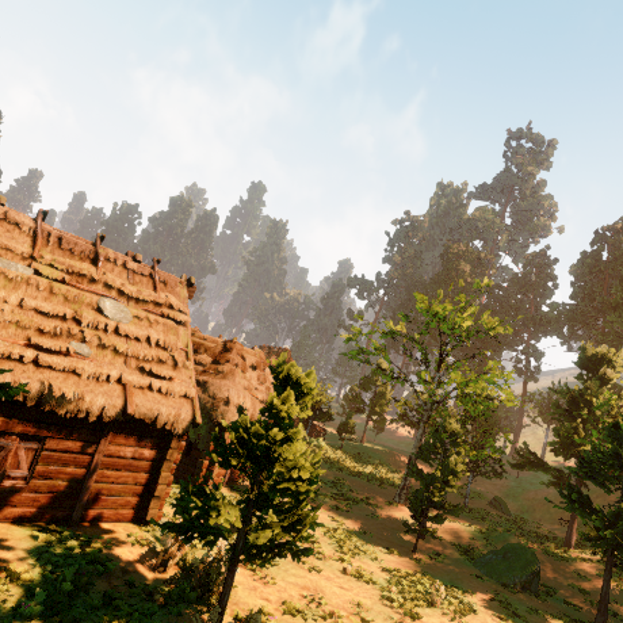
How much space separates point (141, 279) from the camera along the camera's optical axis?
1639 centimetres

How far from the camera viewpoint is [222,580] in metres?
11.1

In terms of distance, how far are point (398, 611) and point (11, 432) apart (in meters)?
11.8

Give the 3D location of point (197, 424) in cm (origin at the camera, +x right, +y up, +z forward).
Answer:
(-346, -356, 1367)

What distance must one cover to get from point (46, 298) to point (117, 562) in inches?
293

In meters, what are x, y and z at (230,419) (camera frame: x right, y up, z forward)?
(-3.36, -4.70, 18.81)

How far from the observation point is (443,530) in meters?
22.4

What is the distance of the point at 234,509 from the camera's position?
29.9 feet

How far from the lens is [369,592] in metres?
13.2

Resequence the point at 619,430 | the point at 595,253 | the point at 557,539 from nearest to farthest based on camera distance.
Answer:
1. the point at 619,430
2. the point at 557,539
3. the point at 595,253

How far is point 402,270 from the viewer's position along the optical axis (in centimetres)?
7337

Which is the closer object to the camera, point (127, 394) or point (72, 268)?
point (127, 394)

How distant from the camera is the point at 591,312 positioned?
48.5 metres

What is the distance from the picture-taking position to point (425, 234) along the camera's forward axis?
75724 millimetres

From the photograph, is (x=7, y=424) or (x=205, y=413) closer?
(x=7, y=424)

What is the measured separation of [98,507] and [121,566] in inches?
92.6

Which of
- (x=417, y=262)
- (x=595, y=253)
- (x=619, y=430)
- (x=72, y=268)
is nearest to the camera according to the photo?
(x=72, y=268)

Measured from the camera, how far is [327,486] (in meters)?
26.1

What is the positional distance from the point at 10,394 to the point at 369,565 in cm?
1344

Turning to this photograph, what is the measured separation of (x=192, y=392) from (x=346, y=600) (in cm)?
794

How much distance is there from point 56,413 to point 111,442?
1.67m

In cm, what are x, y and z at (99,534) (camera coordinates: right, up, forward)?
(-569, -612, 1209)

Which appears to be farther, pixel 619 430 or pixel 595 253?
pixel 595 253
